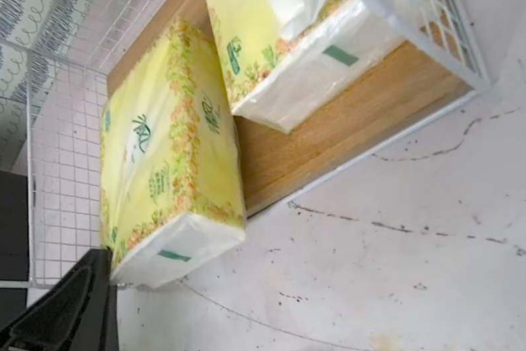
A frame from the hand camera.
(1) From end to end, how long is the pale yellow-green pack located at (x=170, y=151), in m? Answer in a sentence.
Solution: I'd say 0.136m.
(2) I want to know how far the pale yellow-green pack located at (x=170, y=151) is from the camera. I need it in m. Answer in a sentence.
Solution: The camera is 0.240m from the pale yellow-green pack located at (x=170, y=151).
